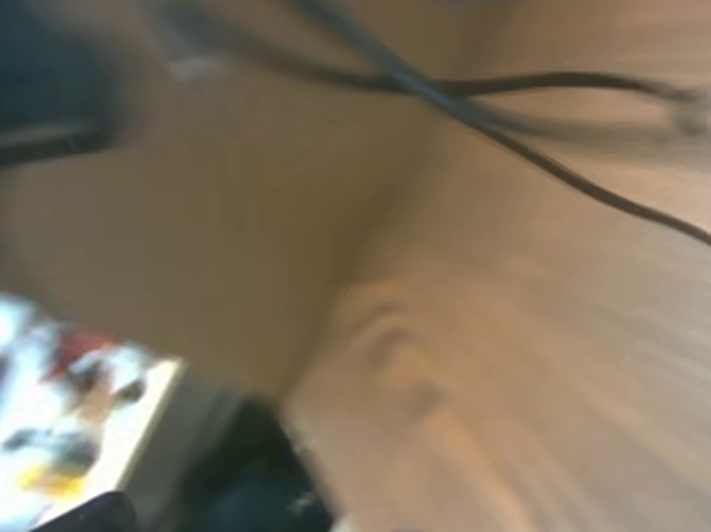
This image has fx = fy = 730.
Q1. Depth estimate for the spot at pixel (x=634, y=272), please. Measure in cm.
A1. 54.7cm

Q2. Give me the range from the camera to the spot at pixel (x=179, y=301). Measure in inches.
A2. 38.0in

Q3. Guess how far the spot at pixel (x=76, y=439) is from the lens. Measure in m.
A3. 2.175m

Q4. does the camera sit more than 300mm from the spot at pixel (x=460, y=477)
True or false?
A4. true

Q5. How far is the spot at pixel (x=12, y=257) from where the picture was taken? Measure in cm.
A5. 89.5cm

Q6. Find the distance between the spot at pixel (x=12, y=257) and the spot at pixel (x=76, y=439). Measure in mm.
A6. 1423mm

